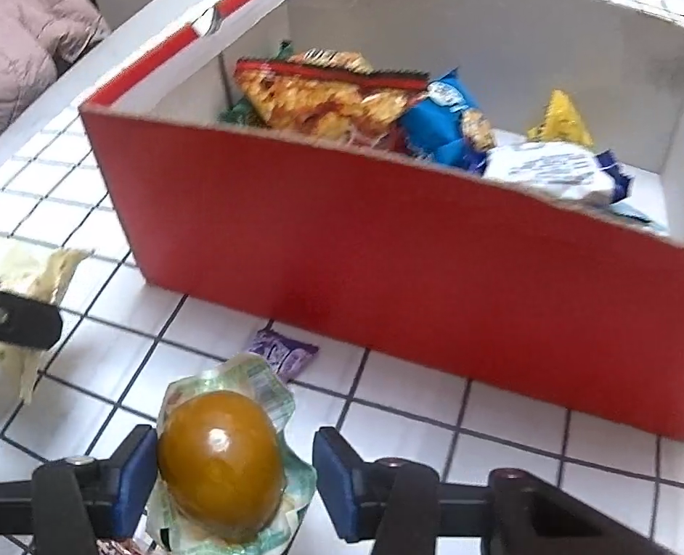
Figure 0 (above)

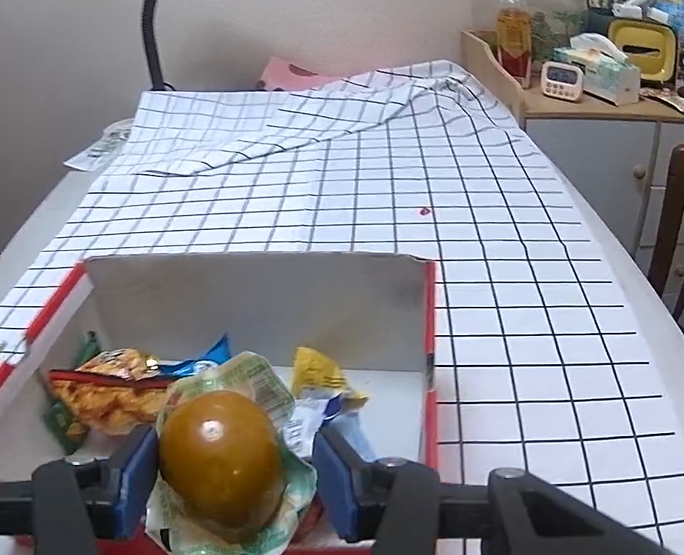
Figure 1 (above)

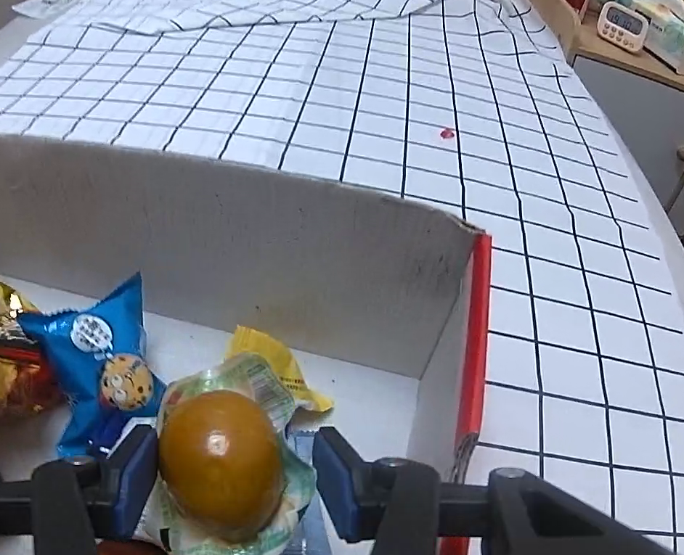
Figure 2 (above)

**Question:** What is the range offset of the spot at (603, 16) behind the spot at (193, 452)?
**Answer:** About 57.1 centimetres

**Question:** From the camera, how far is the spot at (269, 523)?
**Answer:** About 13.2 centimetres

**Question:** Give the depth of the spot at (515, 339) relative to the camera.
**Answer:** About 32.3 centimetres

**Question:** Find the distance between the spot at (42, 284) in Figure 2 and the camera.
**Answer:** About 29.4 centimetres

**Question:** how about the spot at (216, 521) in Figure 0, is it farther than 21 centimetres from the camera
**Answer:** No

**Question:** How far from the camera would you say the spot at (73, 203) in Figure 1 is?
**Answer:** About 75.4 centimetres

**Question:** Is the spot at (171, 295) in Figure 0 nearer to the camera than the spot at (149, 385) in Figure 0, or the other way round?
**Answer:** The spot at (149, 385) in Figure 0

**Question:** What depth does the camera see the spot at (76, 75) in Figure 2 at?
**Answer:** About 49.3 centimetres

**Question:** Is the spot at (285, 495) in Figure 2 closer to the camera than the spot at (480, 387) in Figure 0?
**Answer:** Yes

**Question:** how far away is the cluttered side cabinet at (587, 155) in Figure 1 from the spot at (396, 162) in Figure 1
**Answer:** About 39.5 centimetres

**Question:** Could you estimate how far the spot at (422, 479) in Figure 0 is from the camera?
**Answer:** About 9.1 centimetres

